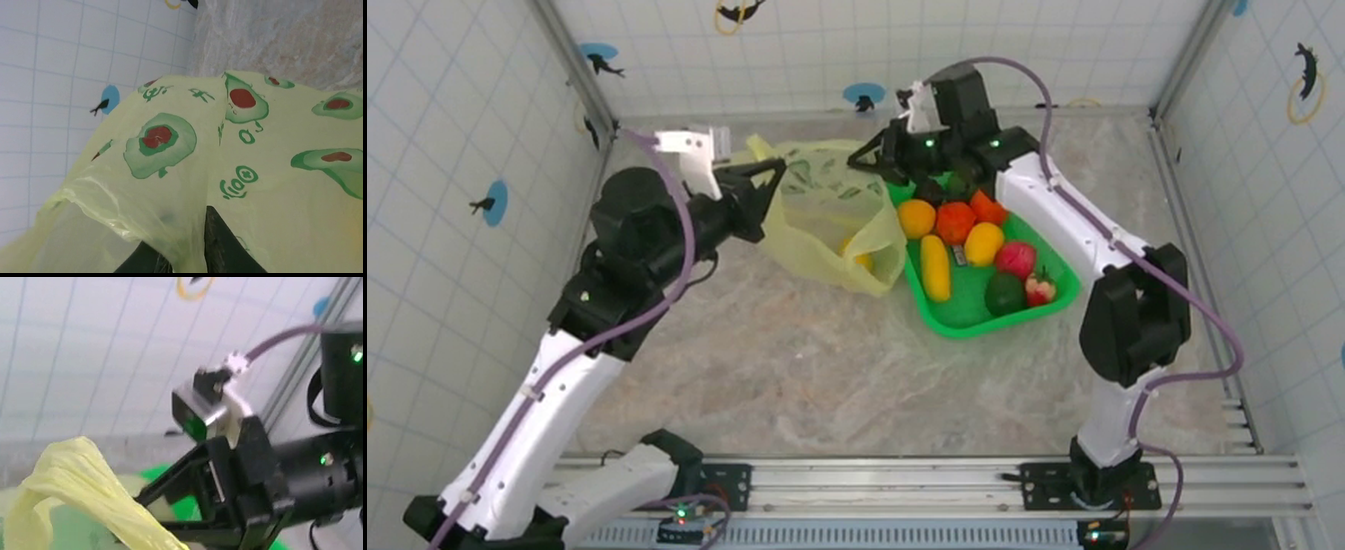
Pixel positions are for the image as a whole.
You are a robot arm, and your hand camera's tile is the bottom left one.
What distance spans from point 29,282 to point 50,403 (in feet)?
0.660

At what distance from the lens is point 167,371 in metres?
0.787

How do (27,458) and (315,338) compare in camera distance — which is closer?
(27,458)

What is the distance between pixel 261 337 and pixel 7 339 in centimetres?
45.8

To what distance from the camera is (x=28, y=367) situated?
25.48 inches

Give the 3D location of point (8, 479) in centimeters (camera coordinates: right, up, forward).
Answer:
(-24.1, -9.3, 63.1)

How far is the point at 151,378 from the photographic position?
0.781 metres

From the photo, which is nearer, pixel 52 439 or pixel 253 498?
pixel 253 498

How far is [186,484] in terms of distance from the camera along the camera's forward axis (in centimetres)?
29.2

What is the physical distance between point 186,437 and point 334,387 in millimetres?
622

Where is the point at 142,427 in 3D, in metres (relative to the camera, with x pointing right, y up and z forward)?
(-0.072, -0.028, 0.848)

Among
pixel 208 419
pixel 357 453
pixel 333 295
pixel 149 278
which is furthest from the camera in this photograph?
pixel 333 295

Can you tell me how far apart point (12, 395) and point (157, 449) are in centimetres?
27.6

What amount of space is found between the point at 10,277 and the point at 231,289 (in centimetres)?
34.6

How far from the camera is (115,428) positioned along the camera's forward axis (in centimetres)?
81.3

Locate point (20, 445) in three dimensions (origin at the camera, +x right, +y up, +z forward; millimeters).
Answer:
(-250, -51, 708)

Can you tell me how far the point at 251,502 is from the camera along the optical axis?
0.246 metres

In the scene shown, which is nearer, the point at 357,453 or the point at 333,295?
the point at 357,453

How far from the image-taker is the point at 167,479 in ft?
0.937

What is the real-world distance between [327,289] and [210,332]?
0.881 feet

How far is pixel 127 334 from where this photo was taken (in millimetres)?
695

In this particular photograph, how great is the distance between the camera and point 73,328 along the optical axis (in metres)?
0.643

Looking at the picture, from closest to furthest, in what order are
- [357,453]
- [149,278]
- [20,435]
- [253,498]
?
[253,498] → [357,453] → [149,278] → [20,435]
